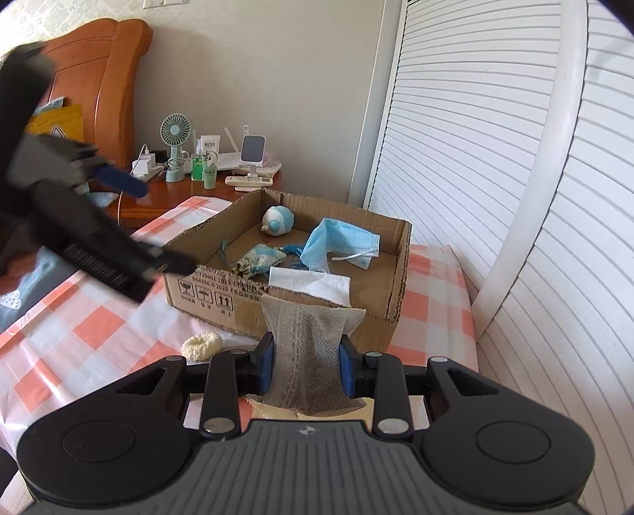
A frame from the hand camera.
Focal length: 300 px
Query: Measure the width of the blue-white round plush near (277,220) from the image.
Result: approx. 4.9 cm
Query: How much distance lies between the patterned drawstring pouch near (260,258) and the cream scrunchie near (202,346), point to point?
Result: approx. 14.6 cm
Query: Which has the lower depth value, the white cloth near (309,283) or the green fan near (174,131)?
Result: the white cloth
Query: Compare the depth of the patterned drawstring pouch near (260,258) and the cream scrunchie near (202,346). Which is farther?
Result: the patterned drawstring pouch
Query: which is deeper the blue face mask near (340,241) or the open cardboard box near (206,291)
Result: the blue face mask
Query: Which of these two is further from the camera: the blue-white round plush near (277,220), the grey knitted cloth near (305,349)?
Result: the blue-white round plush
